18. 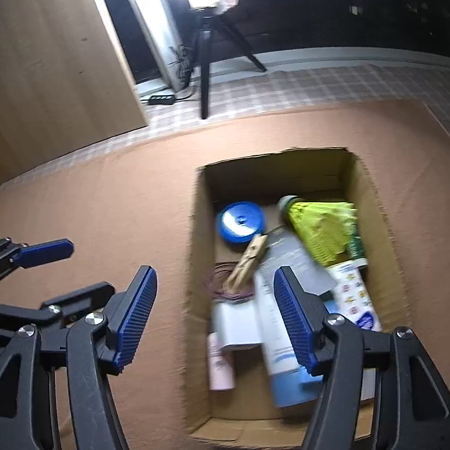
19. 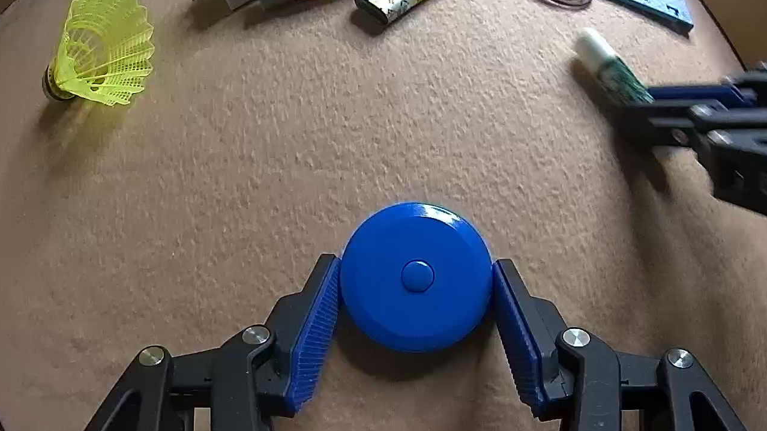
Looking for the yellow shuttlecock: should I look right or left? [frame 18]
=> right
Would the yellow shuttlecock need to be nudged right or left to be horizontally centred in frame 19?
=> right
